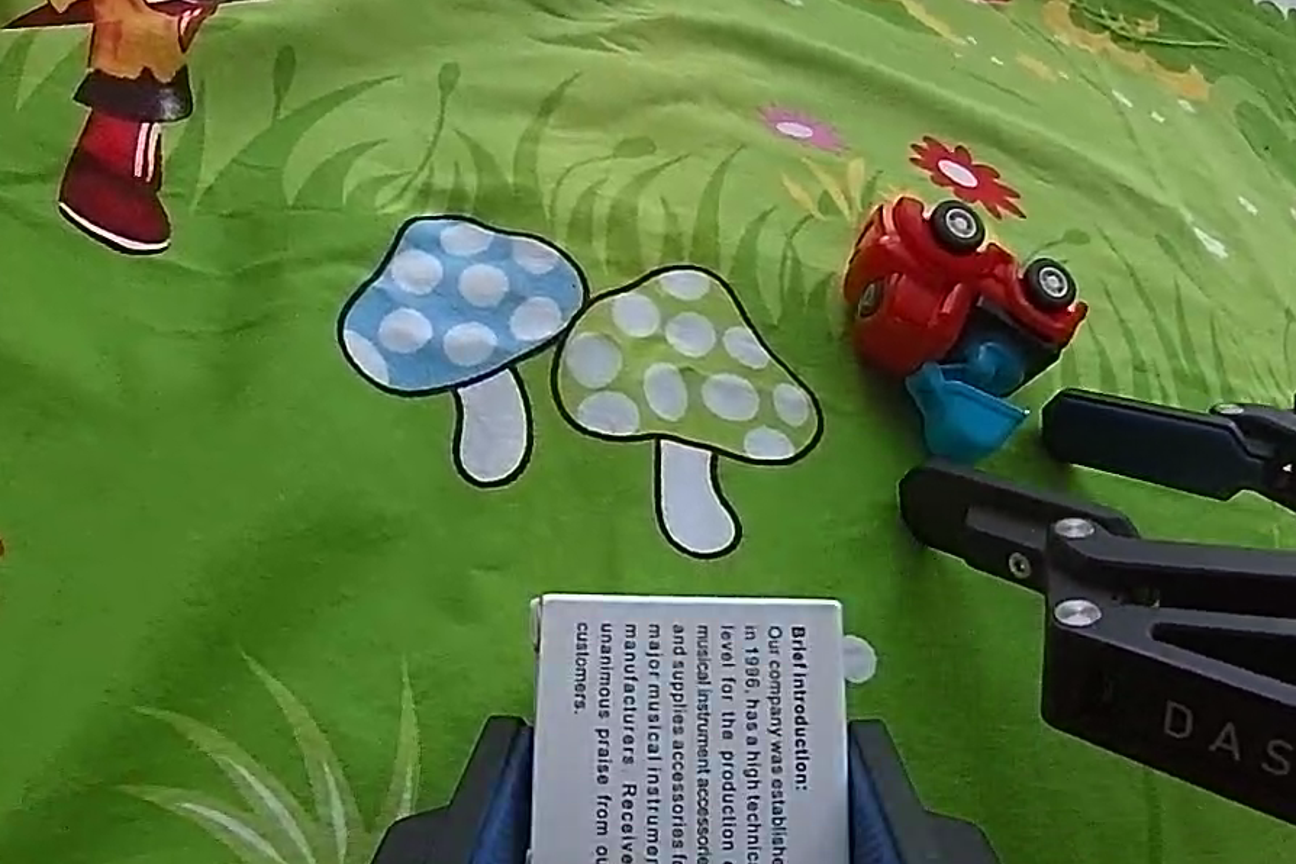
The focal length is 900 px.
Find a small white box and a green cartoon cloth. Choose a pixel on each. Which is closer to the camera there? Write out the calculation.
Small white box: pixel (692, 724), depth: about 10.8 cm
Green cartoon cloth: pixel (329, 89), depth: about 19.5 cm
Depths: 10.8 < 19.5
Closer to the camera: small white box
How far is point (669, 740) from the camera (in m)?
0.107
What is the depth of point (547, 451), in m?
0.167
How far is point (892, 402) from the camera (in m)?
0.202
